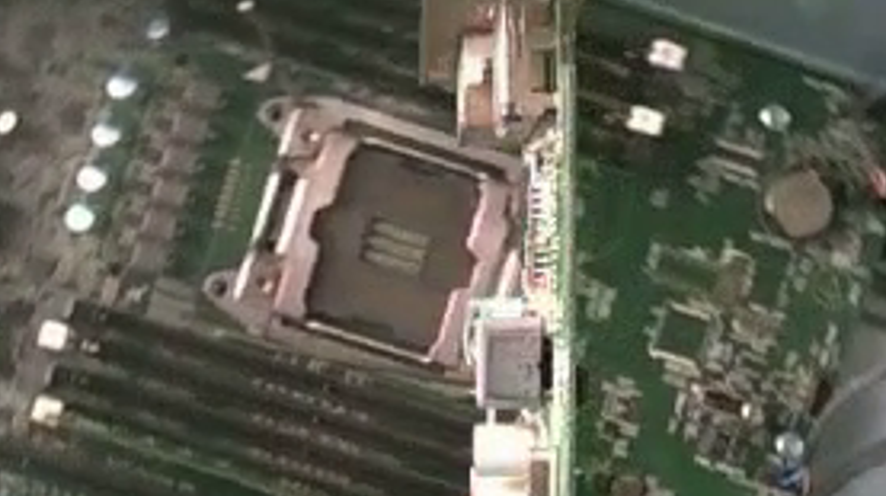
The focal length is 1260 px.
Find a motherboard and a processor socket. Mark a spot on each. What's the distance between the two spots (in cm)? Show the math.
Motherboard: at (193, 238), depth ≈ 38.3 cm
Processor socket: at (385, 228), depth ≈ 38.3 cm
Gap across the image ≈ 5.8 cm
Depth gap = 38.3 - 38.3 = 0.0 cm
Total distance = sqrt(gap across the image^2 + depth gap^2) = sqrt(5.8^2 + 0.0^2) = 5.8 cm
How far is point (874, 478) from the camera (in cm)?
39.4
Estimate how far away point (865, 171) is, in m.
0.389
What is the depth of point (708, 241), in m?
0.388
